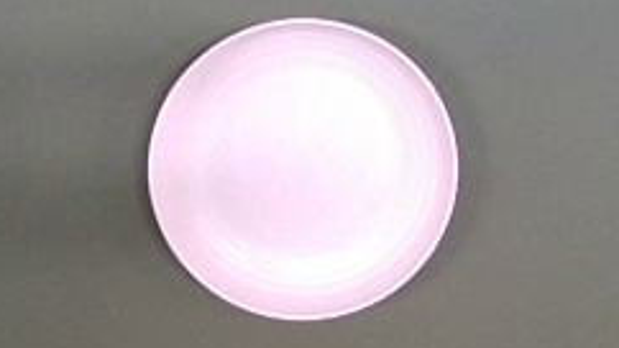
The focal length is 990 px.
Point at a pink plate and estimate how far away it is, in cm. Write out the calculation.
Pixel: (305, 139)
Opposite edges: (149, 168), (456, 168)
Span in the image = 456 - 149 = 307 px
Real span ≈ 19.6 cm
Depth = focal length × real span / span in the image = 990 × 19.6 / 307 = 63.2 cm
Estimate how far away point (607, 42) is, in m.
0.649
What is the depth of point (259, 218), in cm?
64.8
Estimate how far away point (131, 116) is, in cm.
64.5
